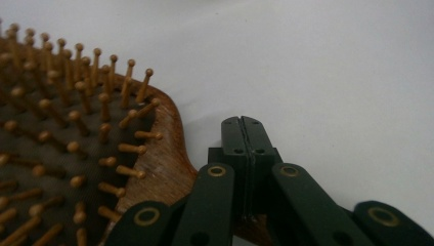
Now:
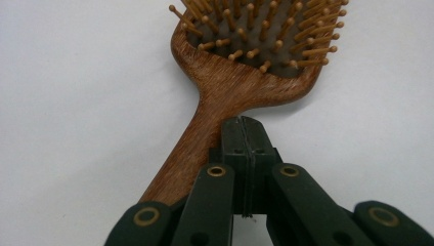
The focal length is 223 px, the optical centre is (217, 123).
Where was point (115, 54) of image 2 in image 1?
out of view
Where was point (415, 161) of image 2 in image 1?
out of view
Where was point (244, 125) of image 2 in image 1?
on the gripper
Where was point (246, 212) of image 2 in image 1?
on the gripper
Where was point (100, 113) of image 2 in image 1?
out of view
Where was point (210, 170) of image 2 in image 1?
on the gripper
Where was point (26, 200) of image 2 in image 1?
out of view
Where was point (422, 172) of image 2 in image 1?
out of view
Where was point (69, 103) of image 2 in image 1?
out of view
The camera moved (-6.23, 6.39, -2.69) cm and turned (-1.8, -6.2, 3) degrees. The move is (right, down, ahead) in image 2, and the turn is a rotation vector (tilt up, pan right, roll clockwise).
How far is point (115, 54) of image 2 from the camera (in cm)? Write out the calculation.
In image 1: out of view, so can't triangulate
Depth: about 13.7 cm
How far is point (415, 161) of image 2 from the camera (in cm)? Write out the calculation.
In image 1: out of view, so can't triangulate
Depth: about 11.1 cm
